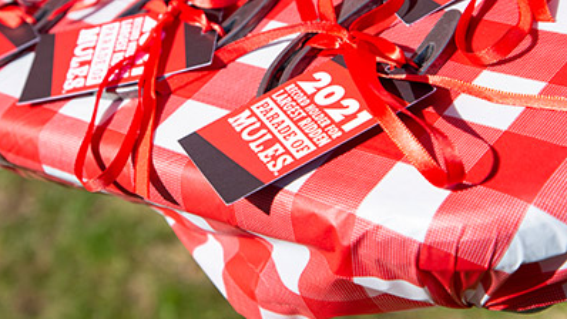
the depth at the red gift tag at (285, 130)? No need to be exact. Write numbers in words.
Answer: fourteen inches
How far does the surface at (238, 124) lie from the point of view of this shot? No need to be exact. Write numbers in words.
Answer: fifteen inches
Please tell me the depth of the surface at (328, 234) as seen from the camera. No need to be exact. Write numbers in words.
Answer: fourteen inches
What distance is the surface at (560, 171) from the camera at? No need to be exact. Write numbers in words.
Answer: thirteen inches
